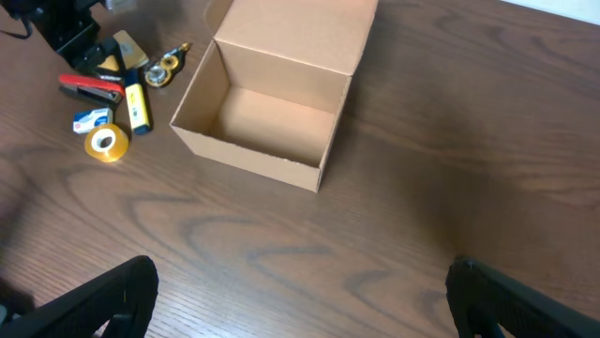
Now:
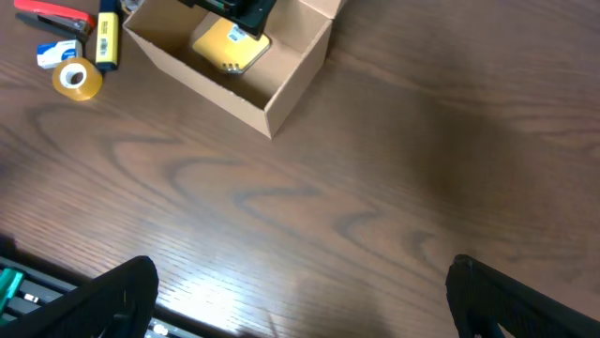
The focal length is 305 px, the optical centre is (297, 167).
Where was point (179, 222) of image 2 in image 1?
[193, 281]
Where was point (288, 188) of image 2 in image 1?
[299, 246]
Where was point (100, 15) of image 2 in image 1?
[127, 88]
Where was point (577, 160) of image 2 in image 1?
[583, 218]
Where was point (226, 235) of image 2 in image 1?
[238, 294]
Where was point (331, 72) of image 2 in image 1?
[339, 135]
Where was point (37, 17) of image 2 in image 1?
[77, 89]
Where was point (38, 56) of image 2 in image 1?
[74, 123]
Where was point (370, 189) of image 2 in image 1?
[380, 247]
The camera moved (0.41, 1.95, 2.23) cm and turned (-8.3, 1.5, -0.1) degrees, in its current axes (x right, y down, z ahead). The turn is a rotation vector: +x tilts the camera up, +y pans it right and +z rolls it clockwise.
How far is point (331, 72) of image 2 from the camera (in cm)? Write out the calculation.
Match in image 1: (339, 135)
Lens distortion: small
With the camera's turn undone = (339, 135) rotated by (8.3, -1.5, 0.1) degrees = (332, 90)
Parallax in y = 90 − 72 = 18 px
Pixels from centre = 90 − 167 = -77 px
Depth = (focal length × move down − pixels from centre × move ahead) / parallax = (305 × 1.95 − (-77) × 2.23) / 18 = (594.75 − (-171.71)) / 18 = 766.46 / 18 = 42.6 cm
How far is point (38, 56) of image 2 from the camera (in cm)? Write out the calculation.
Match in image 1: (74, 123)
Lens distortion: small
With the camera's turn undone = (74, 123) rotated by (8.3, -1.5, 0.1) degrees = (54, 75)
Parallax in y = 75 − 56 = 19 px
Pixels from centre = 75 − 167 = -92 px
Depth = (focal length × move down − pixels from centre × move ahead) / parallax = (305 × 1.95 − (-92) × 2.23) / 19 = (594.75 − (-205.16)) / 19 = 799.91 / 19 = 42.1 cm
